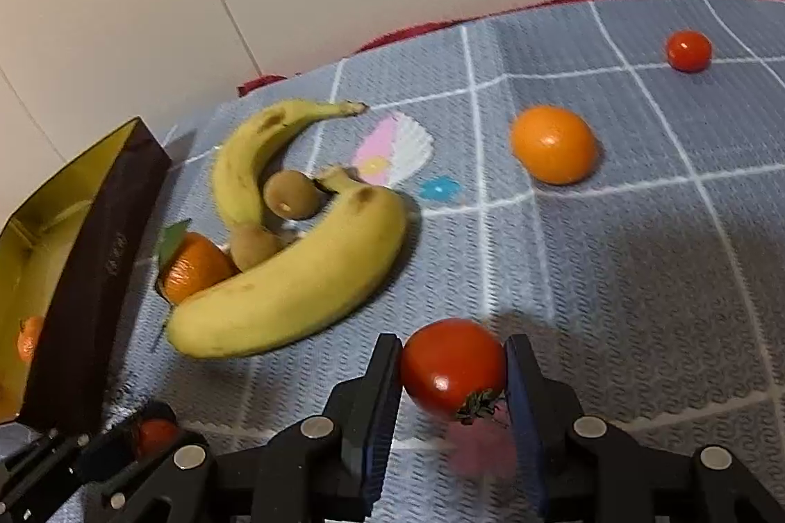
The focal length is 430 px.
What is the true 3D distance from the small brown fruit near (292,196) to the banana near (323,274)? Tell me briefly. Roughly 7.0 centimetres in a straight line.
the small orange fruit near (555,146) how wide
Tell me briefly. Somewhere near 4.0 centimetres.
